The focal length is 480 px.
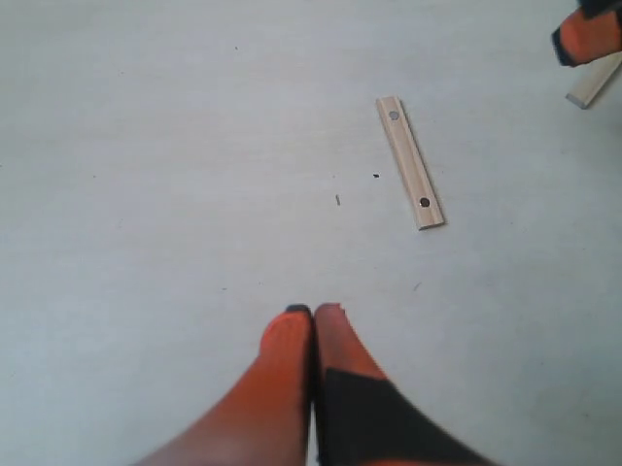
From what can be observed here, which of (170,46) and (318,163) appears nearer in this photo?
(318,163)

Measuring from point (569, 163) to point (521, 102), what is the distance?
0.063m

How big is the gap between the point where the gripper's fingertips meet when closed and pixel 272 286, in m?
0.205

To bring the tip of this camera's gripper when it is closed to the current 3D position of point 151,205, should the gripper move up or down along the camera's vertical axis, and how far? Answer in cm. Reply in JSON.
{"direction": "up", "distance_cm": 3.6}

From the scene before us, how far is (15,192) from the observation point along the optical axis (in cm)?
33.3

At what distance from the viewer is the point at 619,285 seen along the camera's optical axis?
34.2cm

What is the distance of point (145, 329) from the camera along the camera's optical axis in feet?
1.002

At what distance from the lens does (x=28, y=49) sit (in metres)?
0.379

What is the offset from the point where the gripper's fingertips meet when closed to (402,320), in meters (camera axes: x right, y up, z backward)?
(0.061, -0.041, -0.201)

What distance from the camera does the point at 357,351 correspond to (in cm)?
9.2

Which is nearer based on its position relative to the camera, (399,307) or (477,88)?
(399,307)

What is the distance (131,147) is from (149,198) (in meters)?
0.045

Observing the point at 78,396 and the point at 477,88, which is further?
the point at 477,88

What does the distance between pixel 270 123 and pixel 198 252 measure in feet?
0.379

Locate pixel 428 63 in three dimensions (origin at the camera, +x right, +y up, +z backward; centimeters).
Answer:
(10.0, 12.5, -40.6)

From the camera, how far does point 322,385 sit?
0.299ft

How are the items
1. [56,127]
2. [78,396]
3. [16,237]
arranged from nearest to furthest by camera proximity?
[78,396] → [16,237] → [56,127]

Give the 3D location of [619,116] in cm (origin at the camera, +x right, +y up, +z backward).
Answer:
(25.6, 7.8, -39.9)

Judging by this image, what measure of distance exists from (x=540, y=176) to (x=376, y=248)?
0.145 m

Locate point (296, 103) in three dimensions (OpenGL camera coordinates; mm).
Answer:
(-10, 86, -380)

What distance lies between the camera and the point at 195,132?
363 millimetres

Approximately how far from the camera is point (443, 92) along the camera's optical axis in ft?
1.297

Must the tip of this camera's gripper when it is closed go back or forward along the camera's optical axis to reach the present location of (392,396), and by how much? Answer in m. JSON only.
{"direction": "back", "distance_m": 0.042}

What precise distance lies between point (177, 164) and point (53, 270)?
107 mm

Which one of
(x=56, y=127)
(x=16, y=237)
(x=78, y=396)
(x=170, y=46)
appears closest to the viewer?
(x=78, y=396)

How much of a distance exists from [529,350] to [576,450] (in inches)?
2.48

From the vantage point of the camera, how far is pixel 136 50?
0.387 metres
